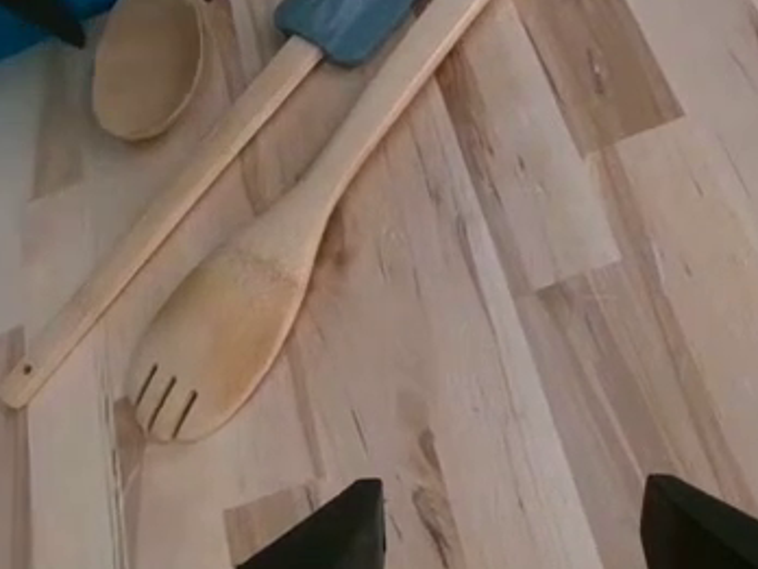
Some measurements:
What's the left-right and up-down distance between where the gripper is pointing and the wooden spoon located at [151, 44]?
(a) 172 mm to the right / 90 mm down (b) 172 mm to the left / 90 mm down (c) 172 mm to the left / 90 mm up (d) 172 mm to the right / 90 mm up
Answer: (c) 172 mm to the left / 90 mm up
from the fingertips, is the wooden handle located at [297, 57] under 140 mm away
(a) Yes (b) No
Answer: (b) No
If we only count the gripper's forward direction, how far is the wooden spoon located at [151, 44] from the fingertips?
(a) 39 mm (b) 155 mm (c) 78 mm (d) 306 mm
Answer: (d) 306 mm
